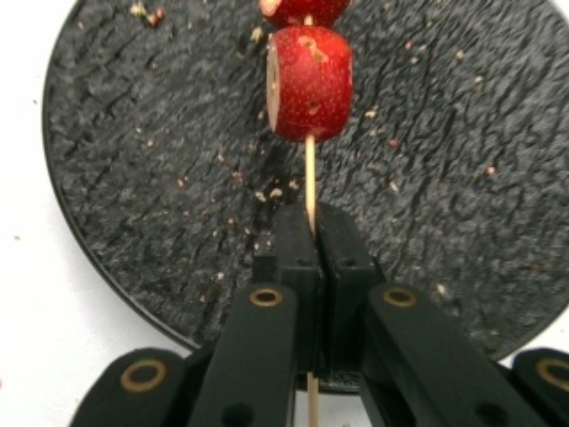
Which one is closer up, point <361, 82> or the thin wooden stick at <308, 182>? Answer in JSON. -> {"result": "thin wooden stick at <308, 182>"}
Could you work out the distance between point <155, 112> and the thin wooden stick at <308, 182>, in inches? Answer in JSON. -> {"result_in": 2.7}
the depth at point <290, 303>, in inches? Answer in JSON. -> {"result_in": 2.7}
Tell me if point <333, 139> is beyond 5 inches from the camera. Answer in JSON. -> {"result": true}
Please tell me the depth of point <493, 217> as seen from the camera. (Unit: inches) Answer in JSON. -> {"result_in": 5.6}
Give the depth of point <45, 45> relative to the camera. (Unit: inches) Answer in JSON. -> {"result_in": 6.3}
